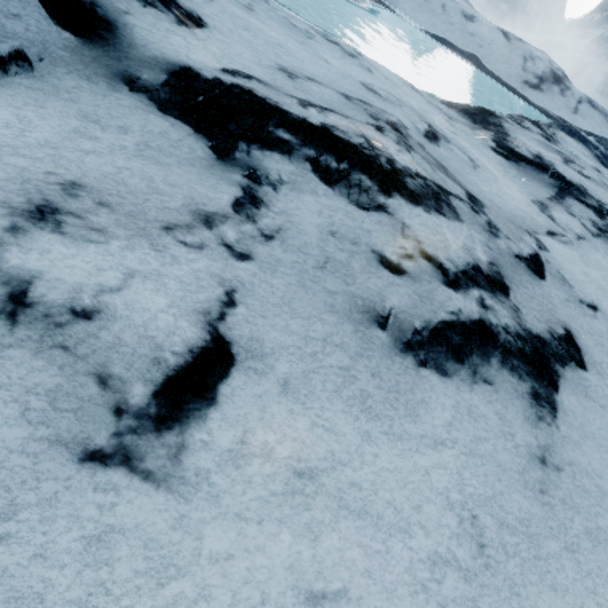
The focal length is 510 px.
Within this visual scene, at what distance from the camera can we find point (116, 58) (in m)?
4.70

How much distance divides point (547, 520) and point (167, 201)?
3198 mm

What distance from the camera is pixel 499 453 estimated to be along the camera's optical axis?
328 cm

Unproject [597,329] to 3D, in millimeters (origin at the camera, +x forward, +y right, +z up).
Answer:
(5813, 3527, -317)

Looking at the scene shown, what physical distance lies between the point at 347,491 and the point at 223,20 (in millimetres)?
7144

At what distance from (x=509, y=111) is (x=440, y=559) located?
89.7 ft

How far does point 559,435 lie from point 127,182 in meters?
3.66

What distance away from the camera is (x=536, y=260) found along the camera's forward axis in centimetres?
624

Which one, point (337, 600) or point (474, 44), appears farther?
point (474, 44)

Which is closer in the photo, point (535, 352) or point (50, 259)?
point (50, 259)

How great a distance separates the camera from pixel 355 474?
2587 millimetres

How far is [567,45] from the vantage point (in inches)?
2646

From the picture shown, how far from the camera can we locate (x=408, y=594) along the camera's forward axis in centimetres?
222

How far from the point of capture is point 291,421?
8.64 feet

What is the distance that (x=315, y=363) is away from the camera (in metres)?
3.03

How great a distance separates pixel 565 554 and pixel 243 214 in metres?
3.06

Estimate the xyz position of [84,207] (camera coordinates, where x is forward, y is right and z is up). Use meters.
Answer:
(3.10, -1.23, 0.53)

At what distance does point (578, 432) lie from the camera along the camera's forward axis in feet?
13.2

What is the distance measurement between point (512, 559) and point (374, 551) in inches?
36.8

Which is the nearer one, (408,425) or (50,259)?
(50,259)

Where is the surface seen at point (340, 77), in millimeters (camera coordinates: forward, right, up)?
(8762, 667, 3737)

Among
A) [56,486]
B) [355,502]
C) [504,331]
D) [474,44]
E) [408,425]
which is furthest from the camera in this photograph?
[474,44]

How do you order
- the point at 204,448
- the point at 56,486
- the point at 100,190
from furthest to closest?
the point at 100,190 > the point at 204,448 > the point at 56,486
